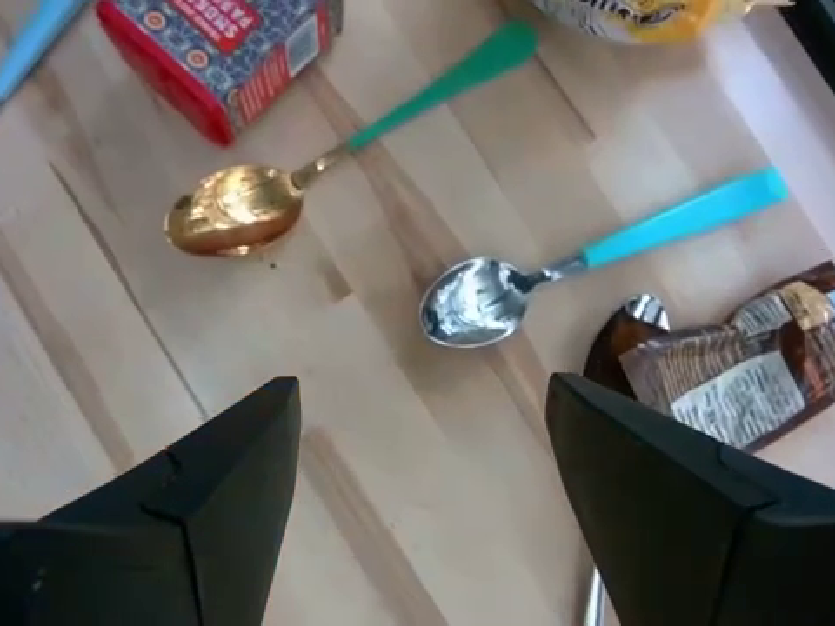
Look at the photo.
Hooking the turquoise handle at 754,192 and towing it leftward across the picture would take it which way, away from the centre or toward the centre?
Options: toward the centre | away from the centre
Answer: toward the centre
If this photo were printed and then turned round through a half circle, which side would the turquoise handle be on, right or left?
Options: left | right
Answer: left
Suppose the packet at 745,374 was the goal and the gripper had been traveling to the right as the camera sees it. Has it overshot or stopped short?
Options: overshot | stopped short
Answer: stopped short
